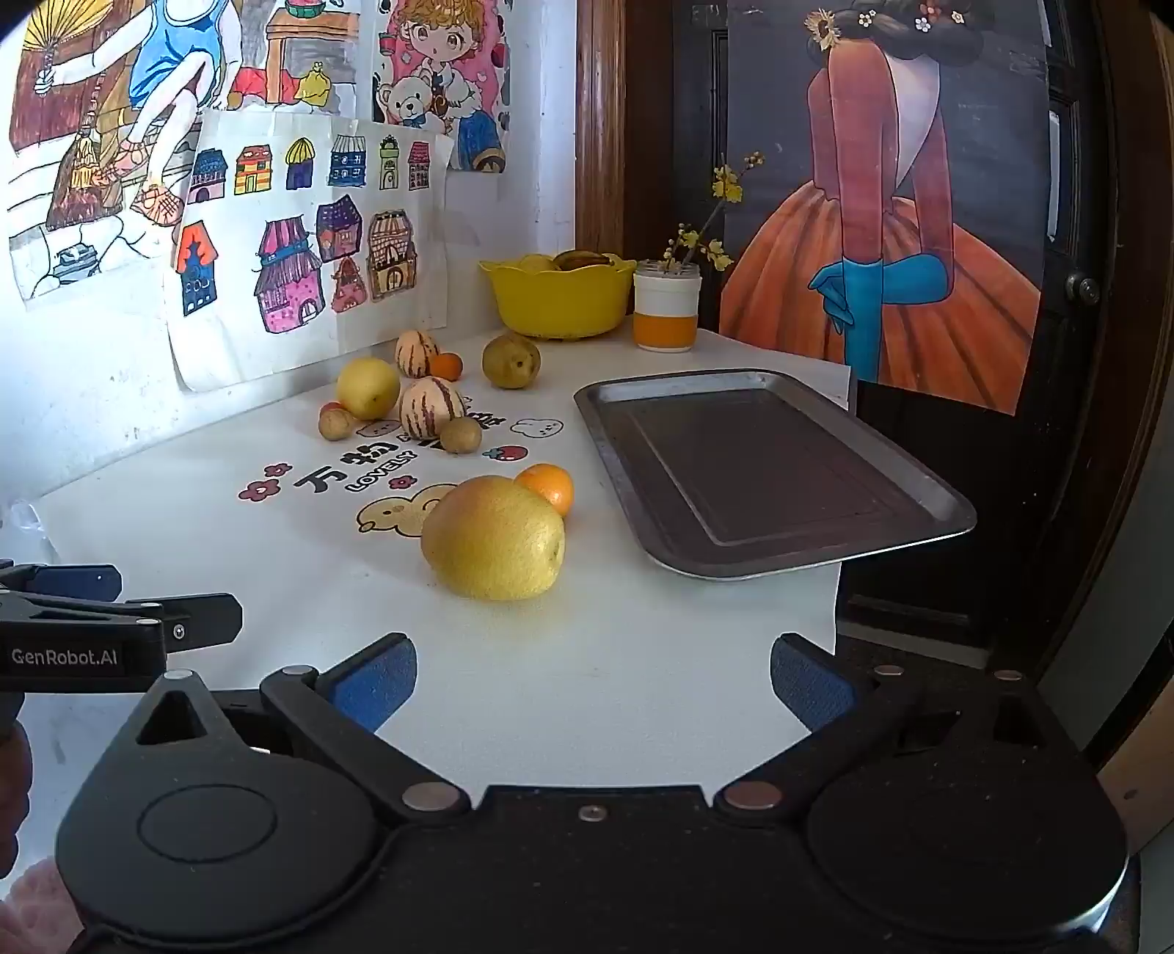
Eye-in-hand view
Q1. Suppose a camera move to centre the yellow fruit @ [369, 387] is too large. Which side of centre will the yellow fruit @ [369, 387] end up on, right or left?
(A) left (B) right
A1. (B)

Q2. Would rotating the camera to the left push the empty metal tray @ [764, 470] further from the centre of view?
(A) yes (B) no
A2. (A)

